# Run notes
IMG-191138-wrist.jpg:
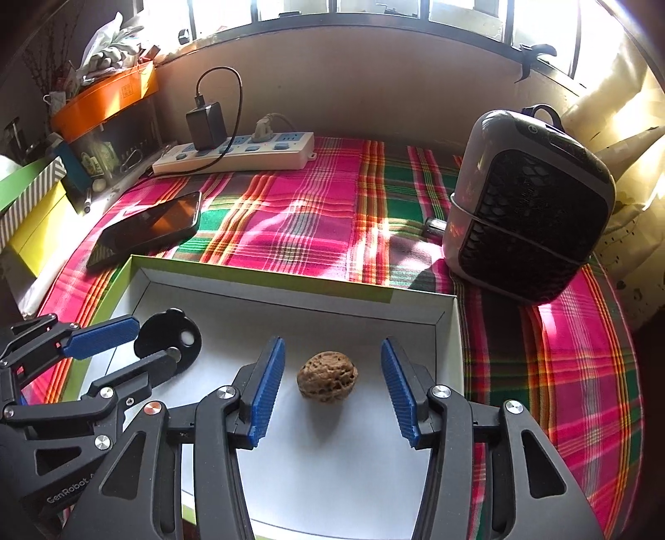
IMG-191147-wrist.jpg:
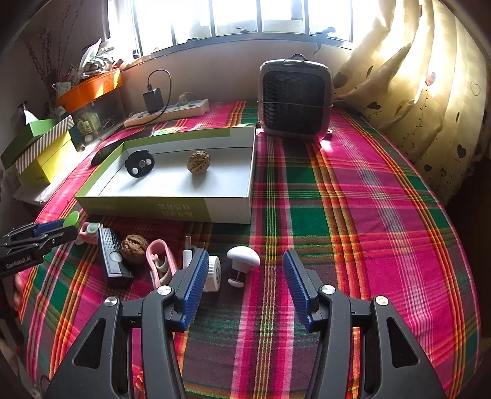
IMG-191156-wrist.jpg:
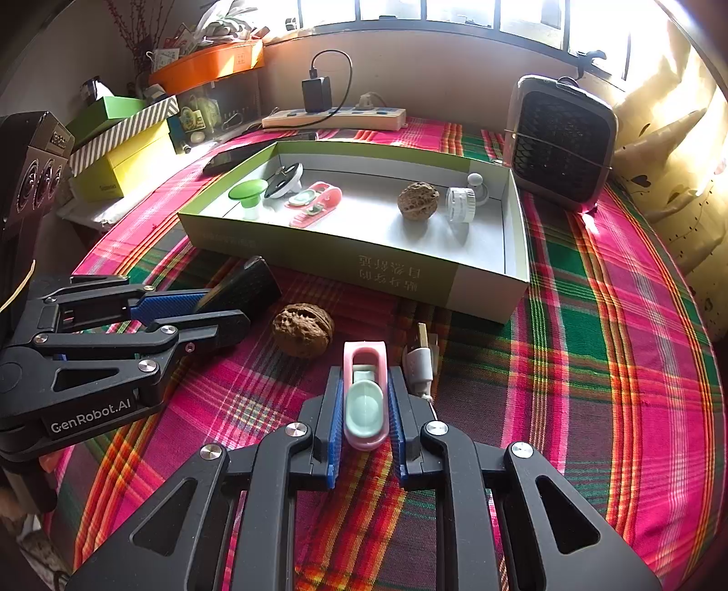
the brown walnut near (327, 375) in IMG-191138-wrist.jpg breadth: 2.9 centimetres
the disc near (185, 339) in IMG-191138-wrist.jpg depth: 14.1 centimetres
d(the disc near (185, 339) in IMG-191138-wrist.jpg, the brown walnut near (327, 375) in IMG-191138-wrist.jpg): 9.4 centimetres
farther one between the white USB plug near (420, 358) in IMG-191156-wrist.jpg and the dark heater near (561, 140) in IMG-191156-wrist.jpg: the dark heater
